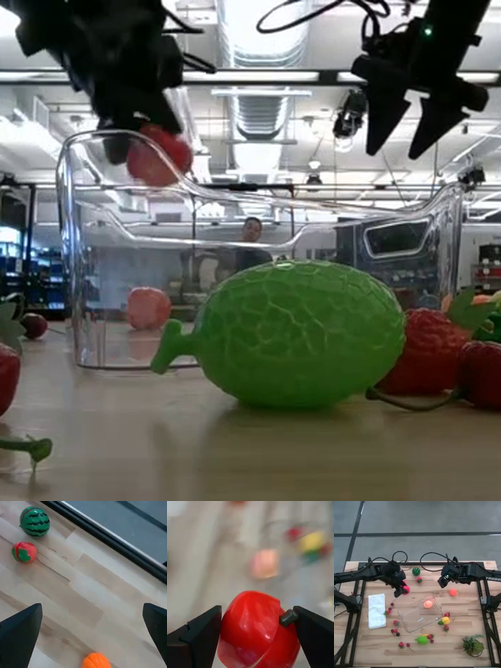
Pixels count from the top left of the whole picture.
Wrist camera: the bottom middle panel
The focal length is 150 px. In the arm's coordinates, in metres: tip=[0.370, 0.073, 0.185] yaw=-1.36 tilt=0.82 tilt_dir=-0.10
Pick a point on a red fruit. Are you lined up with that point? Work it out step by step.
Red fruit: pixel (256, 631)
Where the gripper would land if it went straight down: (257, 612)
Offset right in the image ≈ -0.011 m
Offset up in the image ≈ -0.016 m
Image right, in the arm's axes = (cos(yaw), sin(yaw)) = (cos(-1.36), sin(-1.36)) = (0.209, -0.978)
Image up, in the arm's axes = (-sin(yaw), cos(yaw)) = (0.978, 0.209)
Move = offset right · image right + offset up · image up = -0.011 · (0.209, -0.978) + (-0.016) · (0.978, 0.209) = (-0.018, 0.007) m
Target = tip + move = (0.370, 0.073) + (-0.018, 0.007) = (0.352, 0.080) m
Length of the move = √((-0.018)² + 0.007²) = 0.019 m
Lined up (within 0.02 m)? 0.019 < 0.02, so yes
